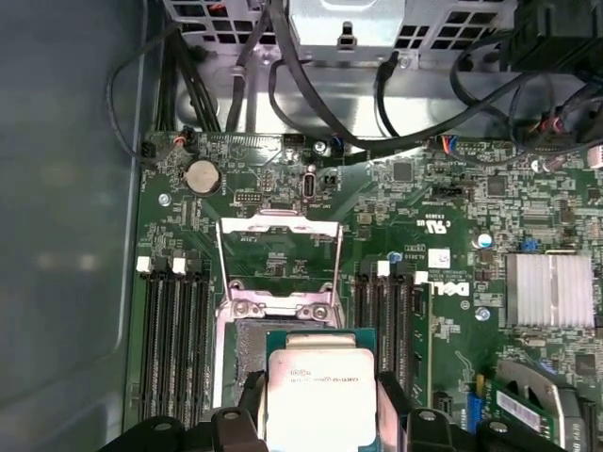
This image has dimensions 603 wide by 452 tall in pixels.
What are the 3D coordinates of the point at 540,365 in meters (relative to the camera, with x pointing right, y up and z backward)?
(0.143, -0.080, -0.220)

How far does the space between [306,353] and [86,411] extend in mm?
123

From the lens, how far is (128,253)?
0.729 ft

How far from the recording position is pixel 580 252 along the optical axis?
8.80 inches

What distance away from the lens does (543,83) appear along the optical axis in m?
0.238

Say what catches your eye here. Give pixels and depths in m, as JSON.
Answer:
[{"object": "cpu", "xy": [319, 381], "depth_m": 0.149}]

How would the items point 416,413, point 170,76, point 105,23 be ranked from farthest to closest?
point 170,76 → point 105,23 → point 416,413

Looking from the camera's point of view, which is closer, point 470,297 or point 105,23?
point 105,23

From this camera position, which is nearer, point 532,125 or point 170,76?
point 532,125

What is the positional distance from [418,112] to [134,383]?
247 mm

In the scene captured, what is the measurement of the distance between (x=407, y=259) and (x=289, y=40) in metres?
0.138

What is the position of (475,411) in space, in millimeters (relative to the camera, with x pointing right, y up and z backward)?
(100, -103, -210)

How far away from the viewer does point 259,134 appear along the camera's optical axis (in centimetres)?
23.5

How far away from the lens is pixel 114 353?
21.1cm

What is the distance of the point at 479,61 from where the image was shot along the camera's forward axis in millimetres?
253

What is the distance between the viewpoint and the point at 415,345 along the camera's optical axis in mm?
215

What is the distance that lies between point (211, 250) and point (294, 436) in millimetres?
119

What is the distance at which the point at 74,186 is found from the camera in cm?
16.9
